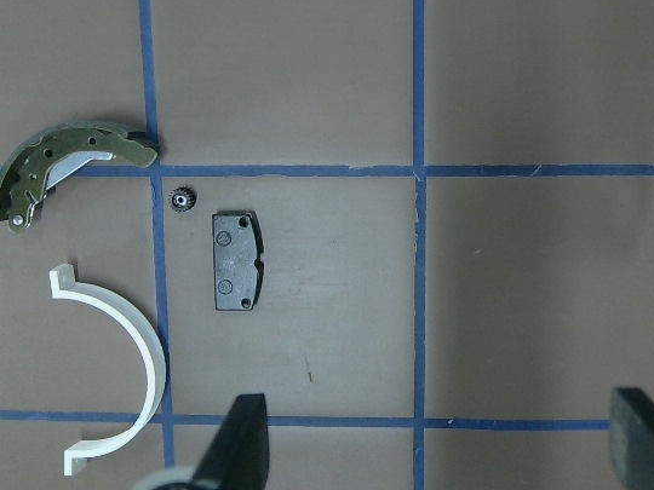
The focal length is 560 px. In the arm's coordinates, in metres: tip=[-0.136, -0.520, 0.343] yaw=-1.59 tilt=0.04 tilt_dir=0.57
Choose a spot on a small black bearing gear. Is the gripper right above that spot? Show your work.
Small black bearing gear: at (184, 196)
Spot straight below the gripper: (417, 235)
Gap right in the image: about -0.209 m
Gap up in the image: about 0.040 m
Image right, in the arm's axes = (cos(yaw), sin(yaw)) = (cos(-1.59), sin(-1.59)) = (-0.019, -1.000)
Image up, in the arm's axes = (-sin(yaw), cos(yaw)) = (1.000, -0.019)
Move = gap right * image right + gap up * image up = -0.209 * (-0.019, -1.000) + 0.040 * (1.000, -0.019) = (0.044, 0.208) m
Goal = tip + move = (-0.136, -0.520) + (0.044, 0.208) = (-0.092, -0.312) m
Length of the move = sqrt(0.044^2 + 0.208^2) = 0.213 m
Lined up (within 0.02 m)? 0.213 >= 0.02, so no
